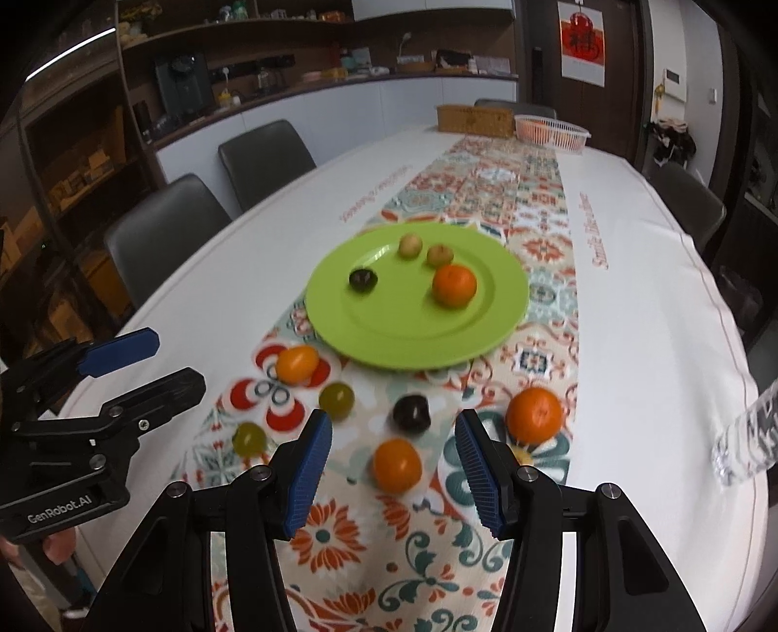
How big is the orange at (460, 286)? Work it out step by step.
Actual size ≈ 3.9 cm
Edges: (432, 286), (476, 286)
Size in pixels = 476 − 432 = 44 px
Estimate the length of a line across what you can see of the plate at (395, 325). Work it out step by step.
Actual size ≈ 21.1 cm
Edges: (305, 299), (528, 292)
Size in pixels = √((528 − 305)² + (299 − 292)²) = 223 px
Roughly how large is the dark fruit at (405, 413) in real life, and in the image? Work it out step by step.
Actual size ≈ 2.4 cm
Edges: (392, 413), (429, 413)
Size in pixels = 429 − 392 = 37 px
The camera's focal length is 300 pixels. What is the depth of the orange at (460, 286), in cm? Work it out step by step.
Depth = focal length × actual size ÷ size in pixels = 300 × 3.9 ÷ 44 = 26.6 cm
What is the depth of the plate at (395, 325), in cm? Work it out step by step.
Depth = focal length × actual size ÷ size in pixels = 300 × 21.1 ÷ 223 = 28.4 cm
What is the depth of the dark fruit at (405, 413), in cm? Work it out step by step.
Depth = focal length × actual size ÷ size in pixels = 300 × 2.4 ÷ 37 = 19.5 cm
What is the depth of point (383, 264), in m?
0.328
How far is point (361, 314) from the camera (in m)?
0.280
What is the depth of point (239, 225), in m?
0.486
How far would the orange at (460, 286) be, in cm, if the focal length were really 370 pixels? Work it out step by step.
Depth = focal length × actual size ÷ size in pixels = 370 × 3.9 ÷ 44 = 32.8 cm
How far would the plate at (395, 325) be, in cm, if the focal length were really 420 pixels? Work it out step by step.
Depth = focal length × actual size ÷ size in pixels = 420 × 21.1 ÷ 223 = 39.7 cm
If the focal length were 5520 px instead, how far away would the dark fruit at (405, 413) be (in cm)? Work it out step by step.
Depth = focal length × actual size ÷ size in pixels = 5520 × 2.4 ÷ 37 = 358.1 cm
